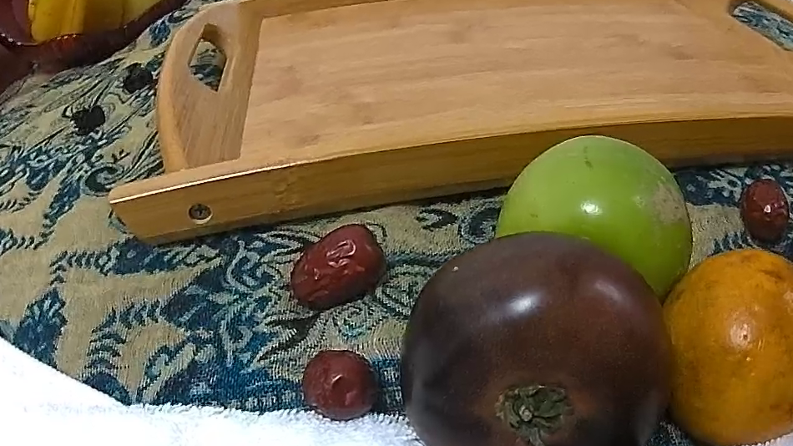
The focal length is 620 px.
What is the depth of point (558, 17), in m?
0.356
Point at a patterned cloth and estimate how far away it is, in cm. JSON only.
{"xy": [12, 231], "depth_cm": 24.7}
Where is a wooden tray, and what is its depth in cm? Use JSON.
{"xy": [364, 92], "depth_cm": 28.3}
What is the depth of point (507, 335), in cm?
12.7
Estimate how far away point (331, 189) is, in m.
0.216
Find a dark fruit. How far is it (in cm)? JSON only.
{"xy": [536, 363], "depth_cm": 12.7}
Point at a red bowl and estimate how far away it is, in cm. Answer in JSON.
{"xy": [7, 2], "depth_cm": 44.0}
